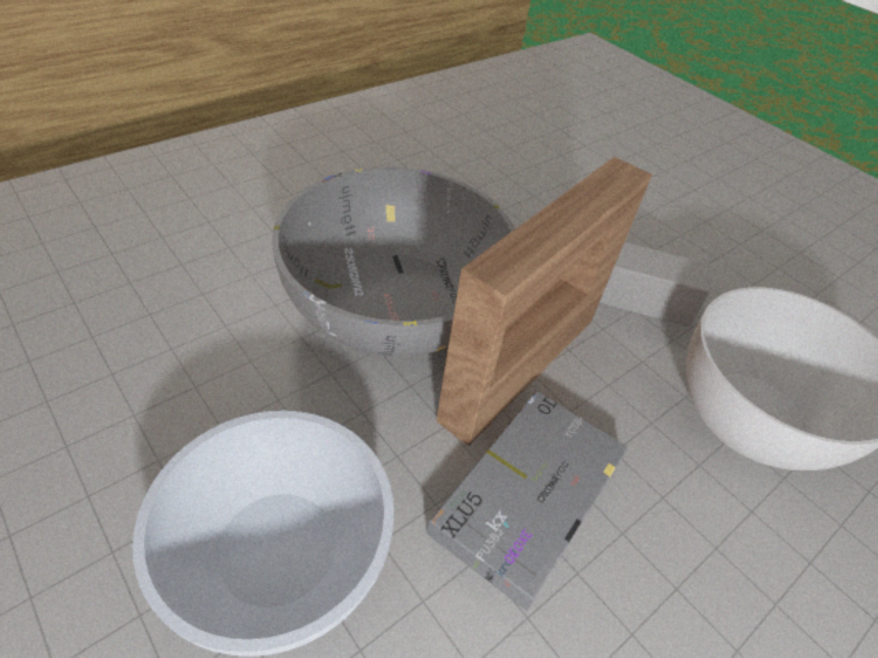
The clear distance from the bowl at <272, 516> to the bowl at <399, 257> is 5.5 centimetres.
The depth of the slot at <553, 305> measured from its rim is 2.1 centimetres.
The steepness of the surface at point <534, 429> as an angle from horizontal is 0 deg.
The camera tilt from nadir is 43 deg.
